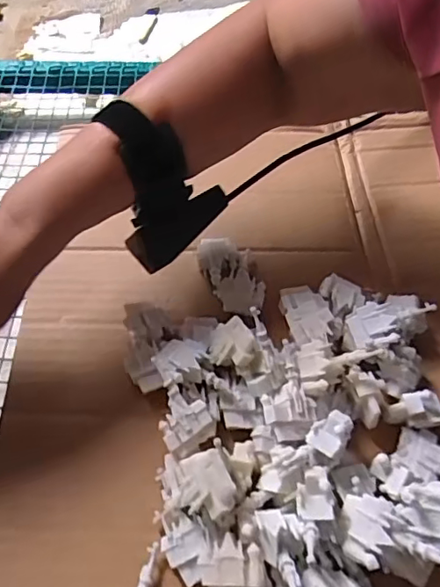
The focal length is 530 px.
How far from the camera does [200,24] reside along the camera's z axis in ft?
2.23

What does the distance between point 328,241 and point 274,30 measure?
0.17 metres

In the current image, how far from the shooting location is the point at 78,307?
14.64 inches

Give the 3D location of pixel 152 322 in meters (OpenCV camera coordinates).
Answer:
(-0.045, 0.017, 0.353)

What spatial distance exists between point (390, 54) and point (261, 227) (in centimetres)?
17.9

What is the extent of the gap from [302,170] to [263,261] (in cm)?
9.7

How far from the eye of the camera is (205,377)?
333mm

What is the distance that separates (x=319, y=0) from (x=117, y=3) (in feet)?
1.83

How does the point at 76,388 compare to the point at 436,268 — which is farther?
the point at 436,268

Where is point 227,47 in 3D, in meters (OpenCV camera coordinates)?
(0.005, -0.153, 0.309)

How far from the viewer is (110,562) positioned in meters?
0.30

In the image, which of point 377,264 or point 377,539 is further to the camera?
point 377,264

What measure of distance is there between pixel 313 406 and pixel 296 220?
0.15 m

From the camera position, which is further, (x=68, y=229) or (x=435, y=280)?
(x=435, y=280)

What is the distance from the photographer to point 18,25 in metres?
0.67

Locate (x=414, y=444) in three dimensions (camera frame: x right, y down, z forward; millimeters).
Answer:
(108, 80, 335)

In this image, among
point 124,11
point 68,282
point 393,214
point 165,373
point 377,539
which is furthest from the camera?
point 124,11

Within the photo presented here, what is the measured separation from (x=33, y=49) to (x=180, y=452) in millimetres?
564

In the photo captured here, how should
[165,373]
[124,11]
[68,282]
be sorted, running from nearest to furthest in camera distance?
[165,373], [68,282], [124,11]

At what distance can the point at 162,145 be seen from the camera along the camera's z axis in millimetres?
304

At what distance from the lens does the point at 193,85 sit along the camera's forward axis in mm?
303

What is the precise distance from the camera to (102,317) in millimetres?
370

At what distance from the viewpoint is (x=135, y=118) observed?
0.30 metres
